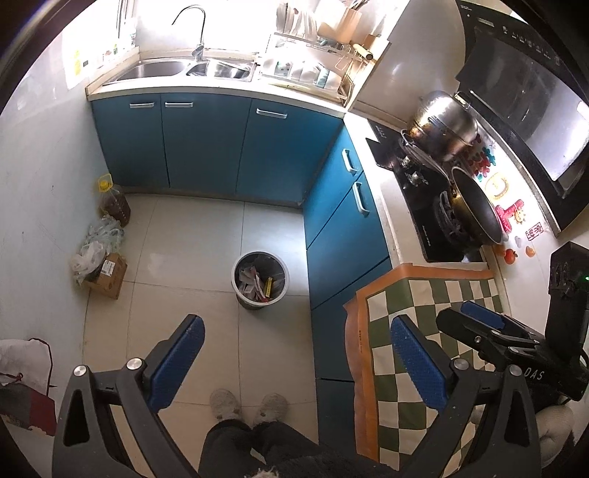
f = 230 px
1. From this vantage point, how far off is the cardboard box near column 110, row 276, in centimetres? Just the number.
77.6
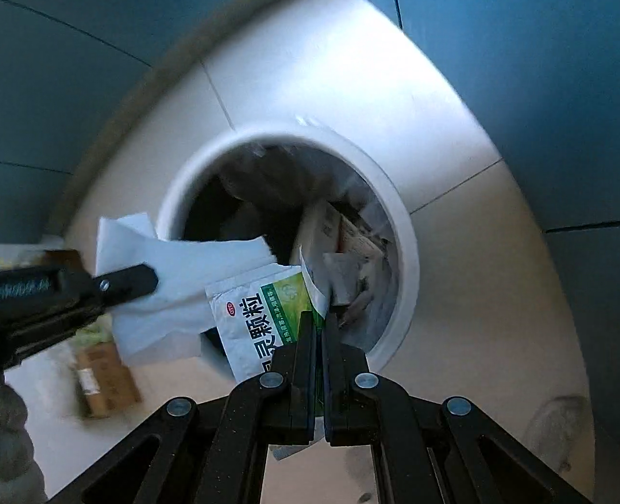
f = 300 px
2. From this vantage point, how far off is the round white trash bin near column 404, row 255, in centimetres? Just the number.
16.2
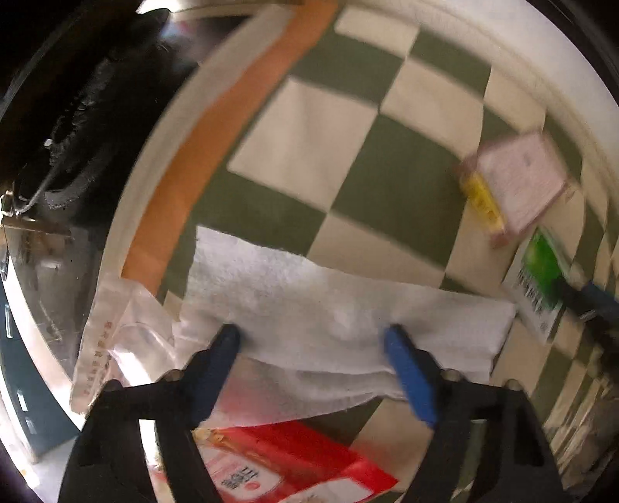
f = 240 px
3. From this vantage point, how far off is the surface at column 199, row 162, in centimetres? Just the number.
11.4
